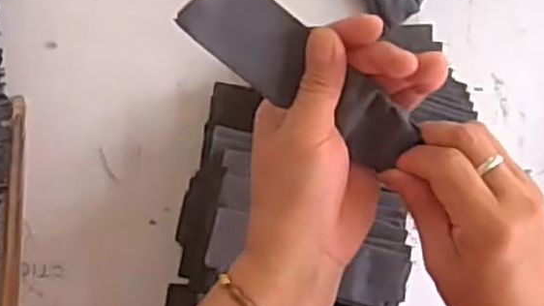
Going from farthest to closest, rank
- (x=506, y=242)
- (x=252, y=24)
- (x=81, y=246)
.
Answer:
1. (x=81, y=246)
2. (x=252, y=24)
3. (x=506, y=242)

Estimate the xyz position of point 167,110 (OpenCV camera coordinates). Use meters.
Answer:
(-0.092, -0.037, 0.659)

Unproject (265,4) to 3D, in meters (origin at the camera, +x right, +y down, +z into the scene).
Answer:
(-0.003, -0.078, 0.390)

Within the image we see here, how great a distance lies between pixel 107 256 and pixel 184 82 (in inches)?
6.54

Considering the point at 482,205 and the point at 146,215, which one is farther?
the point at 146,215

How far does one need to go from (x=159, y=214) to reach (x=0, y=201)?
0.436ft

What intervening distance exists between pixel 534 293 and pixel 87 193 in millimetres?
410

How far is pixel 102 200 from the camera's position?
649mm

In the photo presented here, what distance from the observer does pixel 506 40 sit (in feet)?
2.26

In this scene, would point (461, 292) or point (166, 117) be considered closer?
point (461, 292)

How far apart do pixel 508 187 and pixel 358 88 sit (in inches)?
3.67

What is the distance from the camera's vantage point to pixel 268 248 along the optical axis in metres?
0.38

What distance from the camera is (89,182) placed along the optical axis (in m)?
0.65

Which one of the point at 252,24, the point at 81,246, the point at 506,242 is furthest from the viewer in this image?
the point at 81,246

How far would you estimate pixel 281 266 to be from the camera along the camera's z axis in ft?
1.24

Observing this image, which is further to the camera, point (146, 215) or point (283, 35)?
point (146, 215)

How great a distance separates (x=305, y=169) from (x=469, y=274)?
0.10 meters

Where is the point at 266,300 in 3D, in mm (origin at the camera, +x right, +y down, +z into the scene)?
(-3, 75, 376)

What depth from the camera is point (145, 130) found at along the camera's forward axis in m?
0.66

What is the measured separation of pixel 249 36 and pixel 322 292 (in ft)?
0.46

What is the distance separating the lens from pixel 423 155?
0.37 metres

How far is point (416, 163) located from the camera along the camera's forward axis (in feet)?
1.24

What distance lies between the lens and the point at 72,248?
64.4 centimetres
